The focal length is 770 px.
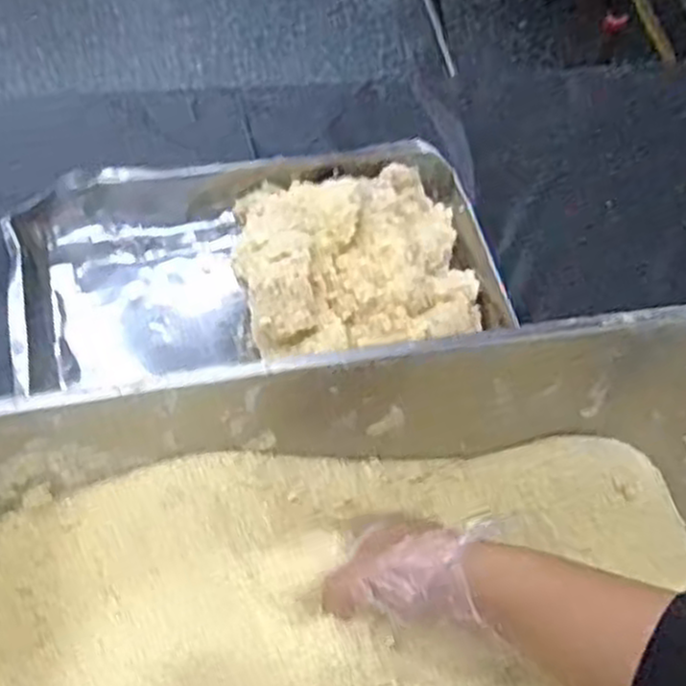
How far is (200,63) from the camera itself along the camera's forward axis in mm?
2030

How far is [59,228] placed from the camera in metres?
0.655

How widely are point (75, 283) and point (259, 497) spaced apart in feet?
0.869

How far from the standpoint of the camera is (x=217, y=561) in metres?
0.440

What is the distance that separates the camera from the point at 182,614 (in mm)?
418

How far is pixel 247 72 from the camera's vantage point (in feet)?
6.647

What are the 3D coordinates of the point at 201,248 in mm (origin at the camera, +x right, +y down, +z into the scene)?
(-122, -72, 664)

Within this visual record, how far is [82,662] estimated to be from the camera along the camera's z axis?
0.406 m

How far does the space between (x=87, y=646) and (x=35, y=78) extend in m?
1.739

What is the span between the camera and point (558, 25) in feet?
6.762

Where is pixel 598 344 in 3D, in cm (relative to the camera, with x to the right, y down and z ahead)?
(15.4, 0.8, 51.0)

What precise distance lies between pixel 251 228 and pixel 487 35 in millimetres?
1613

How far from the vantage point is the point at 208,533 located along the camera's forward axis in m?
0.449

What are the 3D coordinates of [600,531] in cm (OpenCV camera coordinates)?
(18.4, 14.2, 57.4)

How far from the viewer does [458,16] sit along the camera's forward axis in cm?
208.5
